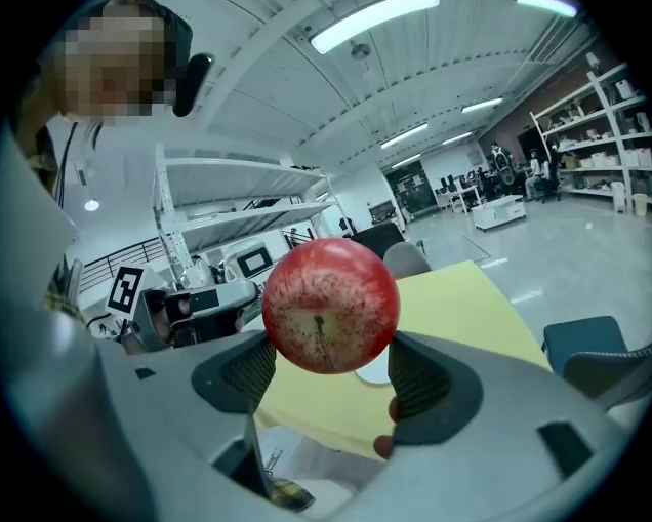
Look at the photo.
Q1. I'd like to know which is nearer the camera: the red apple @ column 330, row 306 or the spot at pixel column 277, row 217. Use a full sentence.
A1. Of the red apple @ column 330, row 306 and the spot at pixel column 277, row 217, the camera is closer to the red apple @ column 330, row 306.

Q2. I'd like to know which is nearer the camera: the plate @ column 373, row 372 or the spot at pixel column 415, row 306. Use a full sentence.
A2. Of the plate @ column 373, row 372 and the spot at pixel column 415, row 306, the camera is closer to the plate @ column 373, row 372.

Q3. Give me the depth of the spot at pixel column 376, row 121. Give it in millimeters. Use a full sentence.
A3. Measured from the camera, the spot at pixel column 376, row 121 is 2549 mm away.

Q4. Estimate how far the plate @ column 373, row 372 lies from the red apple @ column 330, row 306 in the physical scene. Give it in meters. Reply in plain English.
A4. Straight-line distance, the red apple @ column 330, row 306 to the plate @ column 373, row 372: 0.334 m.

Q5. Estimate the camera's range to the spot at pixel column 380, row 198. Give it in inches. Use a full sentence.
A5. From the lens, the spot at pixel column 380, row 198 is about 171.0 in away.

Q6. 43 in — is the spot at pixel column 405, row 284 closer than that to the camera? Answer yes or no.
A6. Yes.

